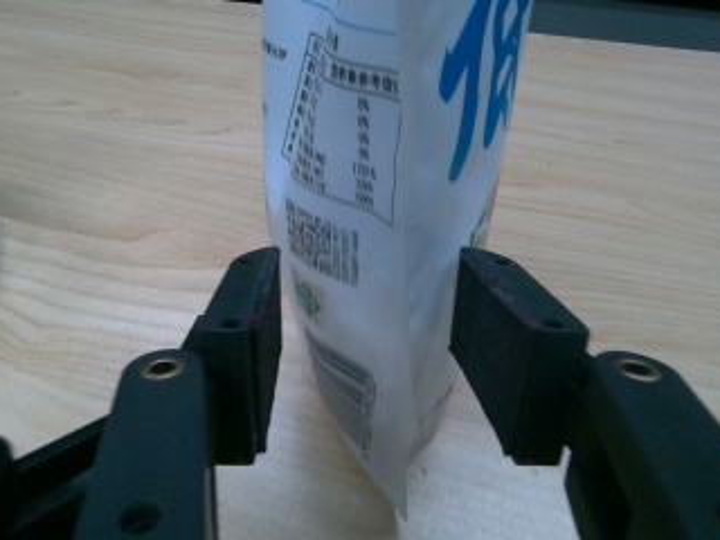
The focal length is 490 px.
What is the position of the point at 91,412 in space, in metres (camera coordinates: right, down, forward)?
(-0.088, 0.047, 0.154)

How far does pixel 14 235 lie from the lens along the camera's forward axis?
21.7 cm

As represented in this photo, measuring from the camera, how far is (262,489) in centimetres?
14.0

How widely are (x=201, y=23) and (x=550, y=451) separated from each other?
460mm

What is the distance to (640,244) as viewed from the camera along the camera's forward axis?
0.743 feet

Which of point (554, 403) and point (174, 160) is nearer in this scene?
point (554, 403)

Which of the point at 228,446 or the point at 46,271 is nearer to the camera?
the point at 228,446

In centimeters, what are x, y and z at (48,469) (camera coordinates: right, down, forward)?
(-3.9, 2.5, 5.9)

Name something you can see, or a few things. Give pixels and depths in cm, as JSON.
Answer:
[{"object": "bag", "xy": [392, 169], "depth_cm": 8.2}]

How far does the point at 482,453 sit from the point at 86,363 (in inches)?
5.43

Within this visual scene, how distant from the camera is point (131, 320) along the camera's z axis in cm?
18.3

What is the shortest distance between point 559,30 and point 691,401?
1580 mm

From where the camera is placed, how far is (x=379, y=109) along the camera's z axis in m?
0.08

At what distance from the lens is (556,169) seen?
268 millimetres

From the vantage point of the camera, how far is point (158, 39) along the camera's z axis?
0.40 m

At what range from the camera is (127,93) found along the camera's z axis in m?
0.33

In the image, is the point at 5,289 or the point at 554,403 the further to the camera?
the point at 5,289
